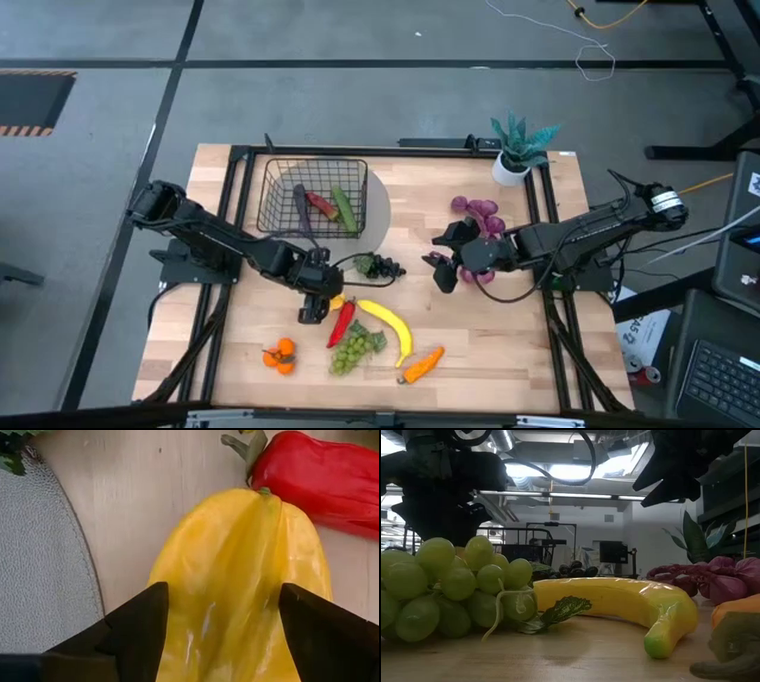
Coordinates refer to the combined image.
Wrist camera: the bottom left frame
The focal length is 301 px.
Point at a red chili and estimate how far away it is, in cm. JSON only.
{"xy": [360, 489], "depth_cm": 12.5}
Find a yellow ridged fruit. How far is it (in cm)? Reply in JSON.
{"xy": [235, 564], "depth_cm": 10.8}
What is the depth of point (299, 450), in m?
0.13
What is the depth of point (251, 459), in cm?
13.7
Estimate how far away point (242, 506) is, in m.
0.11
